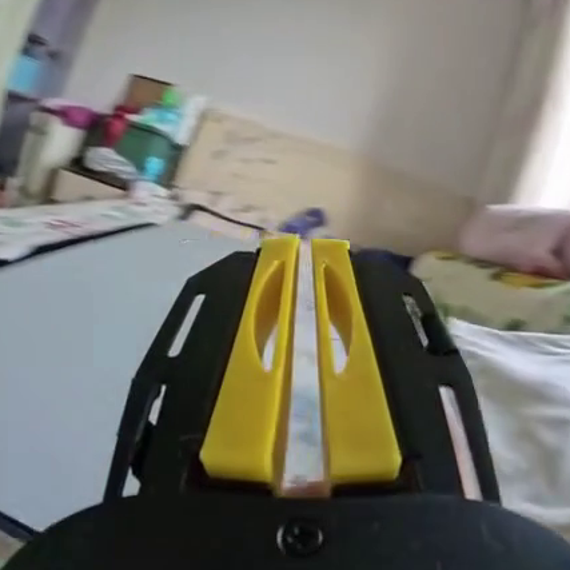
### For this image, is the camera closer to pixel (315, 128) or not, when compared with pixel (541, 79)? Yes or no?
No.

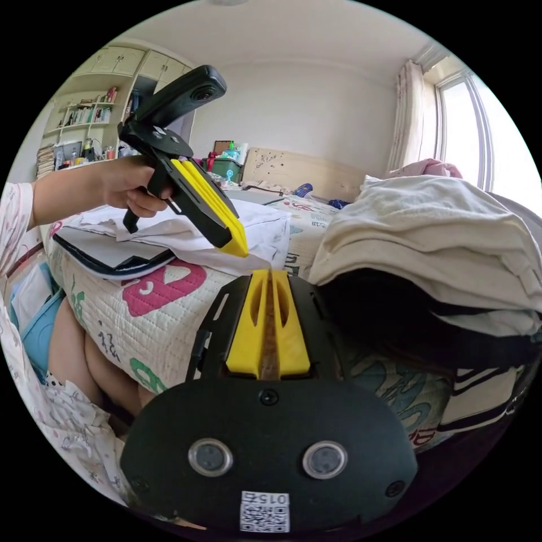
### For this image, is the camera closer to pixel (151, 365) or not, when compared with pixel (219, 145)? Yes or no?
Yes.

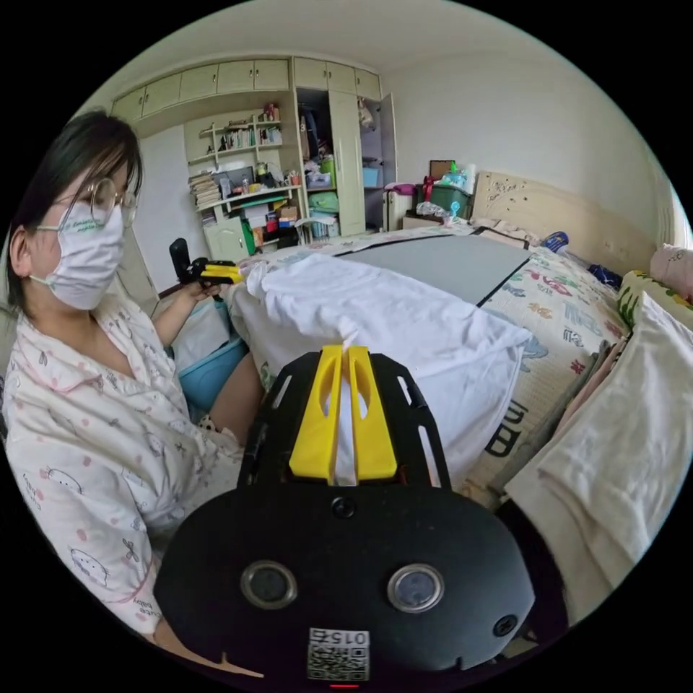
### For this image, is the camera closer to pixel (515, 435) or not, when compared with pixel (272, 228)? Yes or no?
Yes.

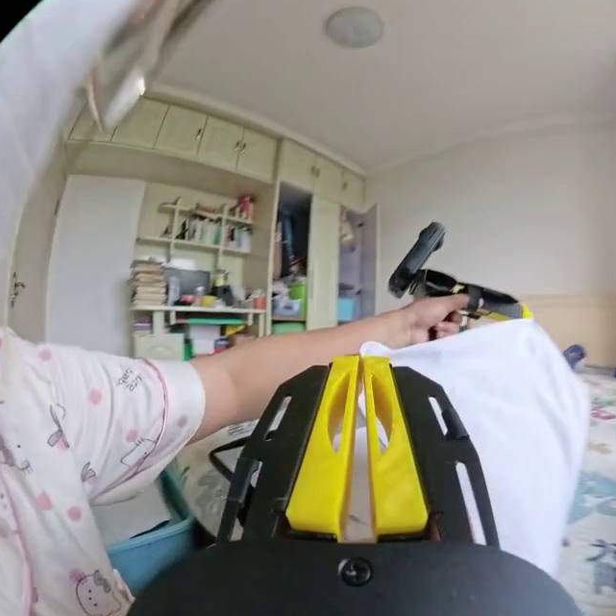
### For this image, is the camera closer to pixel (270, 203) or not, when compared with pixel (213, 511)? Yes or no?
No.

